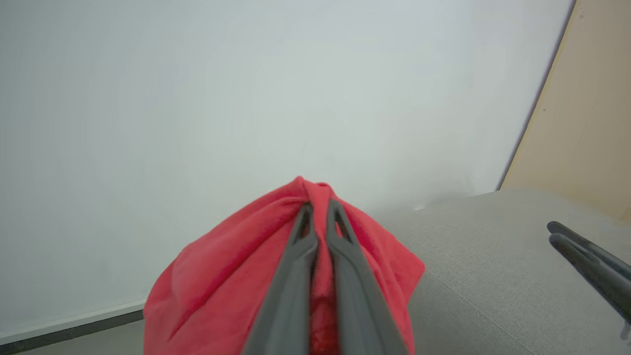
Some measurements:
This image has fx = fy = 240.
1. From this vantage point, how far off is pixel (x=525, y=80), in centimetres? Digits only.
119.7
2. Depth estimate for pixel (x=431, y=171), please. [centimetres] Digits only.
108.6
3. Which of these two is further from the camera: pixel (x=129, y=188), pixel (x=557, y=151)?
pixel (x=557, y=151)
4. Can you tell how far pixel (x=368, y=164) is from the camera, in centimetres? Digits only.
87.0
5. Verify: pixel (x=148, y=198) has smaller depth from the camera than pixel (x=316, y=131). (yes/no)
yes
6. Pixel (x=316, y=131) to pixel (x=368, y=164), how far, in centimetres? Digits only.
26.1
